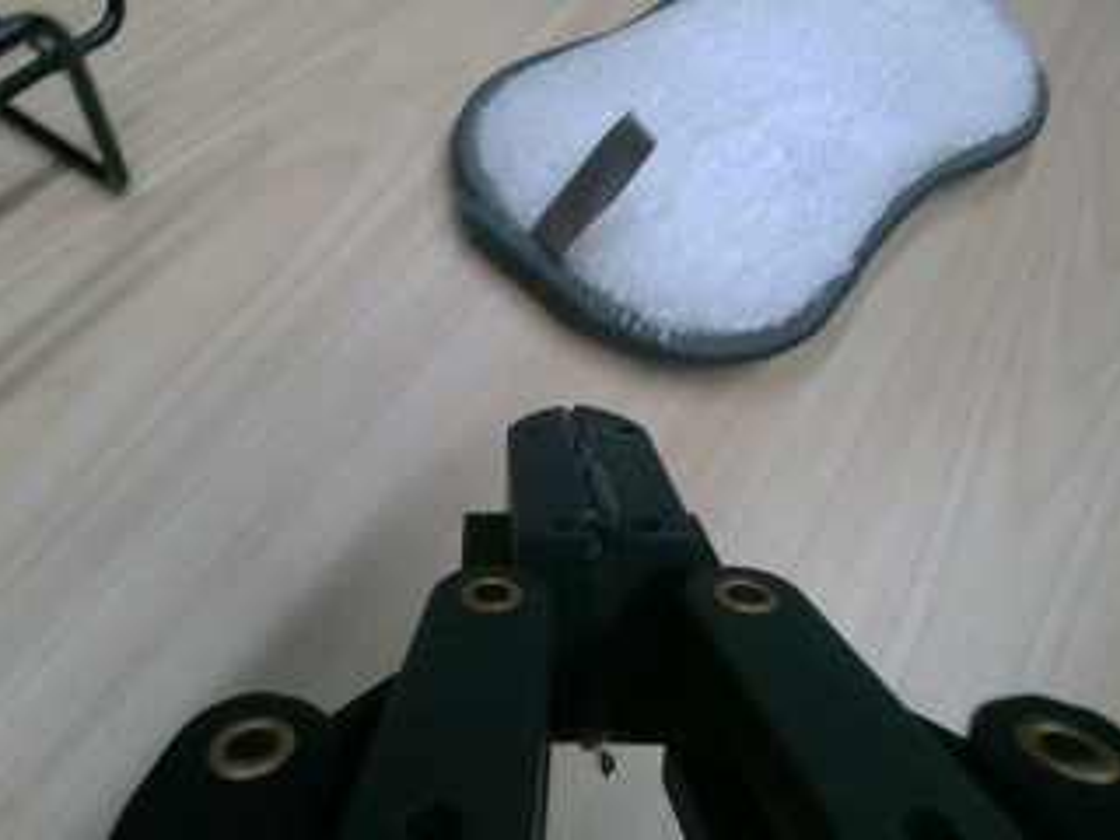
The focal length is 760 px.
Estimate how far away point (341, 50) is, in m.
0.197
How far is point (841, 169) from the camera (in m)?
0.175
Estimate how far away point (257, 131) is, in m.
0.182
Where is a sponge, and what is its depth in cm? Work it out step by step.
Pixel: (810, 110)
Opposite edges: (460, 182), (936, 182)
Span in pixels = 936 - 460 = 476 px
Real span ≈ 11.4 cm
Depth = focal length × real span / span in pixels = 760 × 11.4 / 476 = 18.2 cm
